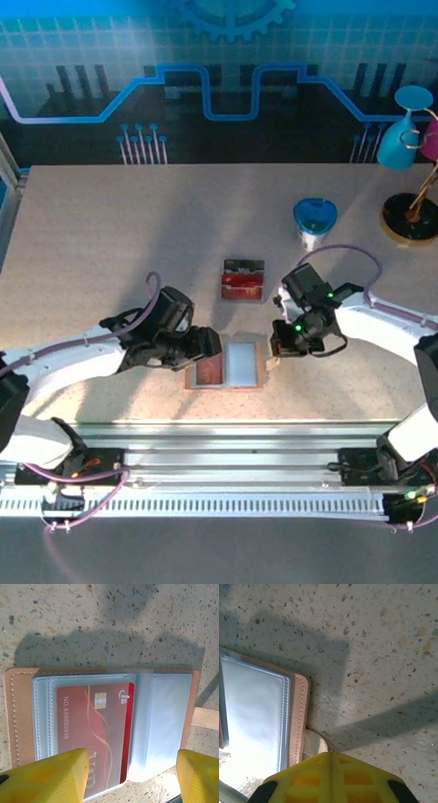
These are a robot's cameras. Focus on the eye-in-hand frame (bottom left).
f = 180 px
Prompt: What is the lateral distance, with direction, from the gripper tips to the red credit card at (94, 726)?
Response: left by 2.5 centimeters

